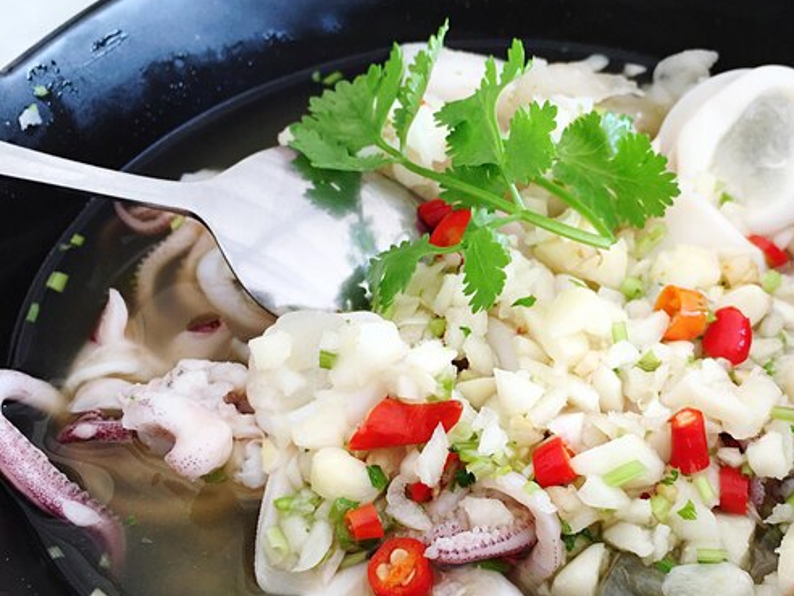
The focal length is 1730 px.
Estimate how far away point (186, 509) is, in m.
0.345
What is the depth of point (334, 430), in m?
0.331
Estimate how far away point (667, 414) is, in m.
0.329
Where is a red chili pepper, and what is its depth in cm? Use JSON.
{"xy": [404, 423], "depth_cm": 33.0}
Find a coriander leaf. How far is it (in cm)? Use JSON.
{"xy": [481, 113], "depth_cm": 35.5}
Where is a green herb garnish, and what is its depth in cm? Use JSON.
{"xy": [484, 163], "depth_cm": 35.3}
